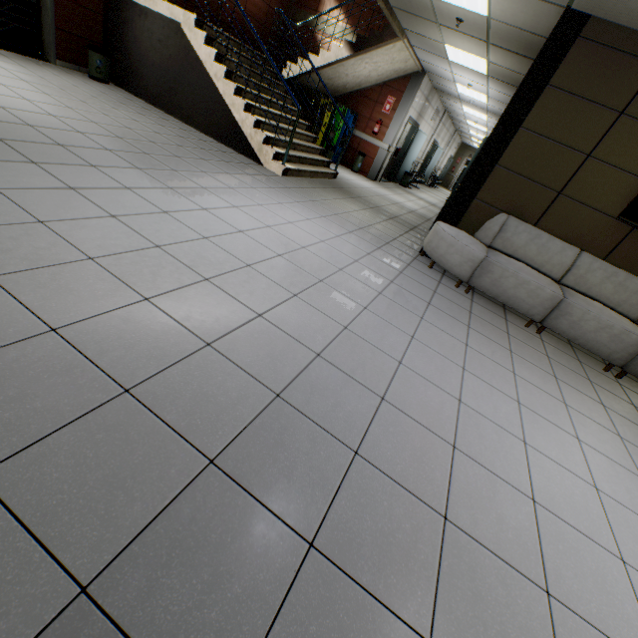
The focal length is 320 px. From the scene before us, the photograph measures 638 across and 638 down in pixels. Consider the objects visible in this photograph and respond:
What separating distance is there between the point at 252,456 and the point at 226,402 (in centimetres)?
30

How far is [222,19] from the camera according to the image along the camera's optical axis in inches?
343

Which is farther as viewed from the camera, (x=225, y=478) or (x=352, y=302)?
(x=352, y=302)

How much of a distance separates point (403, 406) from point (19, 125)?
15.2 feet

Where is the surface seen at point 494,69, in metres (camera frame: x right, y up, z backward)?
(3.71, 5.27, -6.73)

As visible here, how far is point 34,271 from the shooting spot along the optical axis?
5.79ft

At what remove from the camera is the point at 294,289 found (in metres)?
2.74

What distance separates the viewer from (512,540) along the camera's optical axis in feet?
5.11

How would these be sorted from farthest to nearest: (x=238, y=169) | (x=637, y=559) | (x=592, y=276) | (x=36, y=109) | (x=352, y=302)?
(x=238, y=169)
(x=592, y=276)
(x=36, y=109)
(x=352, y=302)
(x=637, y=559)

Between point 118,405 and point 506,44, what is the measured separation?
24.9 feet

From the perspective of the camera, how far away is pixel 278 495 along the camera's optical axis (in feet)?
4.26

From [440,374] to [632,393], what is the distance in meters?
3.22

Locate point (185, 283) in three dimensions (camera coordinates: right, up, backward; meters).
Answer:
(-0.92, 0.25, -2.21)

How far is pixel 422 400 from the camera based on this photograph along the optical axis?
2178 millimetres

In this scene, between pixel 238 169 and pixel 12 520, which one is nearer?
pixel 12 520

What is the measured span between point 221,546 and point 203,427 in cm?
48

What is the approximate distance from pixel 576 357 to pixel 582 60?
367cm

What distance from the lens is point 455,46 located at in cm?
652

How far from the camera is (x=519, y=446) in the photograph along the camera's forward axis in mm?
2186

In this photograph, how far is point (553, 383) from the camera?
3.25m

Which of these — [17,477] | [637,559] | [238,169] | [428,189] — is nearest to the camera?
[17,477]

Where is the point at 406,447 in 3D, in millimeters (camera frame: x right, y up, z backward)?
(487, -714, -1779)
